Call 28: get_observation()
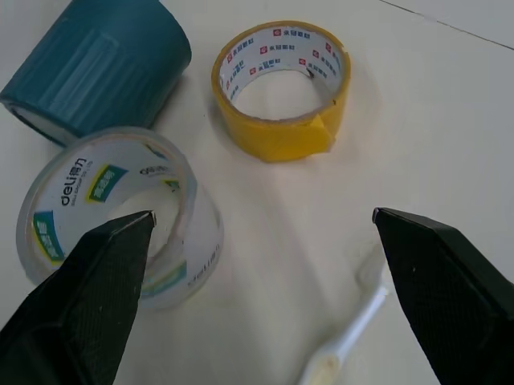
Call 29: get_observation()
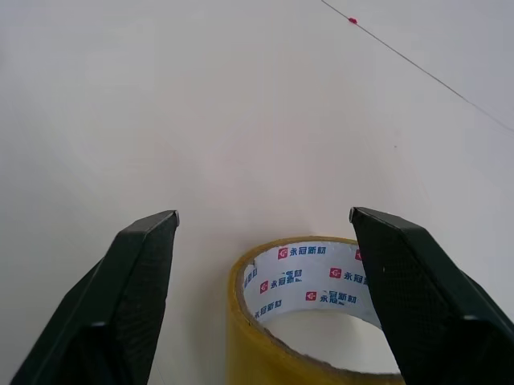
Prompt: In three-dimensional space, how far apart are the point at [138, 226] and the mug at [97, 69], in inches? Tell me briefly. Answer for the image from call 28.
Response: distance from the point at [138, 226] to the mug at [97, 69] is roughly 4.8 in

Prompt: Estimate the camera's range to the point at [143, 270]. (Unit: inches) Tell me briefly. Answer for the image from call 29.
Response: The point at [143, 270] is at a depth of 2.7 in.

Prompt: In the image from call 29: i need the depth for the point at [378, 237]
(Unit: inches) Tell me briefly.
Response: Seen from the camera, the point at [378, 237] lies at a depth of 3.3 in.

